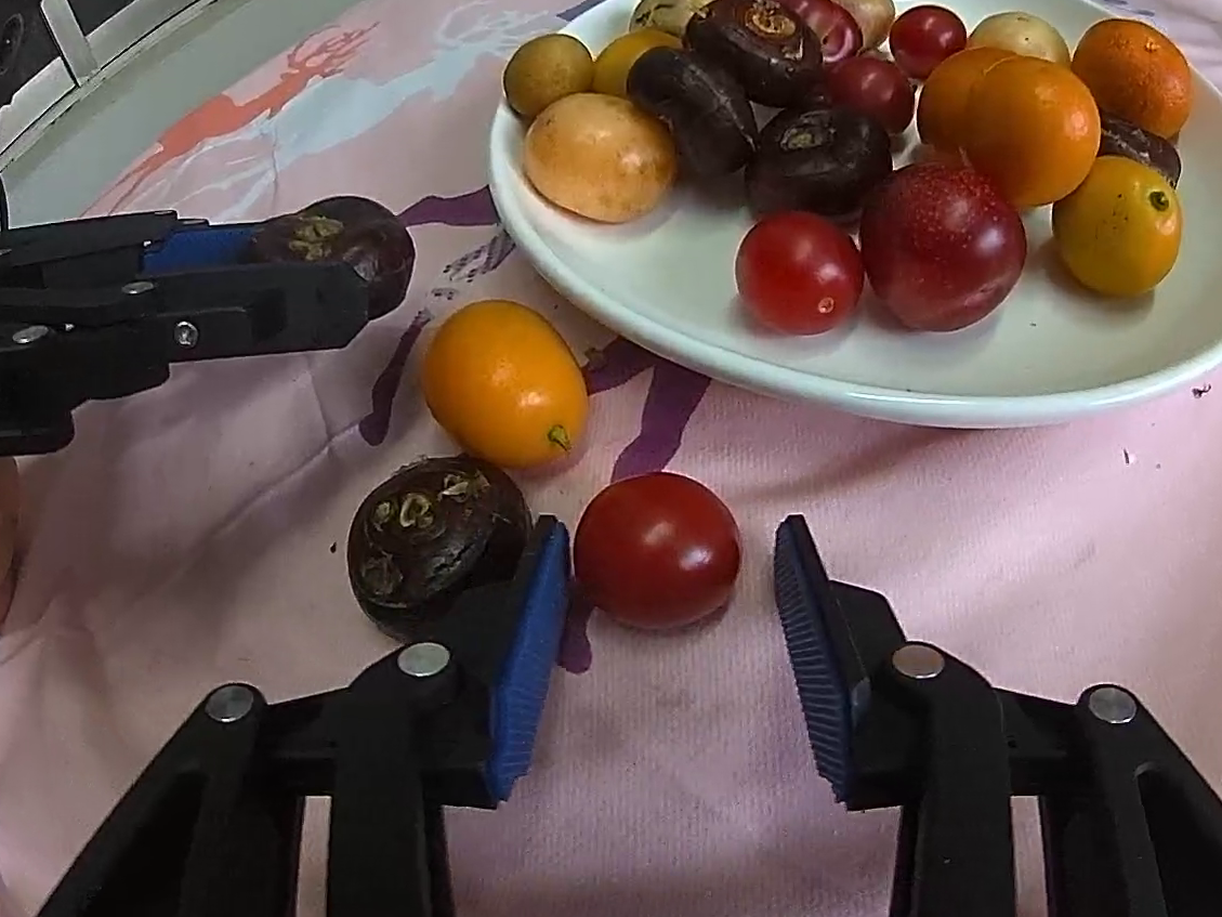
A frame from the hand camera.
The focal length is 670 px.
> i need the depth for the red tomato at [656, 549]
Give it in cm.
11.2
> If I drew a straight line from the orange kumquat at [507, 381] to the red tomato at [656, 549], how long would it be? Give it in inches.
1.9
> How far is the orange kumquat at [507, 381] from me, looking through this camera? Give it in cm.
13.6
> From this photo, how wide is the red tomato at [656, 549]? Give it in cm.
3.0
